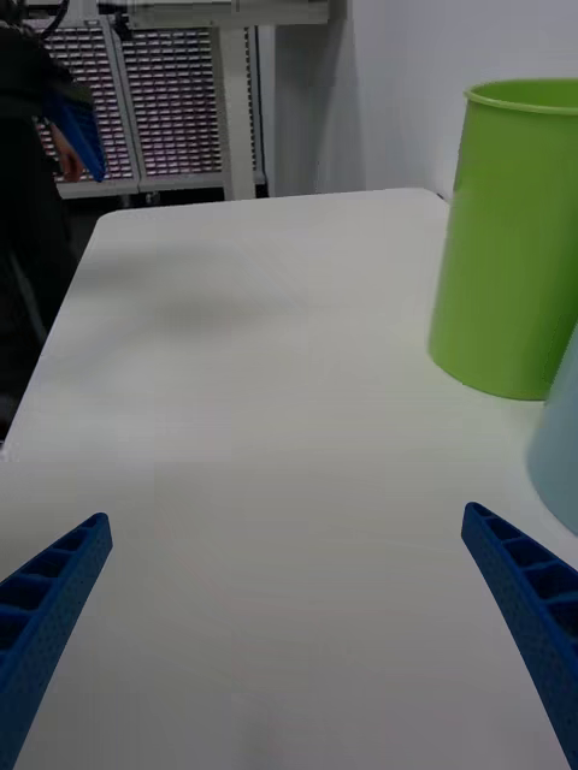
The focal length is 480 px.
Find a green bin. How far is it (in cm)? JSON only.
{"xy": [512, 235], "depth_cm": 33.4}
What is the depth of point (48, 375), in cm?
46.0
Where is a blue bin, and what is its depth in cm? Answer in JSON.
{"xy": [559, 451], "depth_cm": 30.1}
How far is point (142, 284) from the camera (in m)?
0.61
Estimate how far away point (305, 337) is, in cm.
50.3
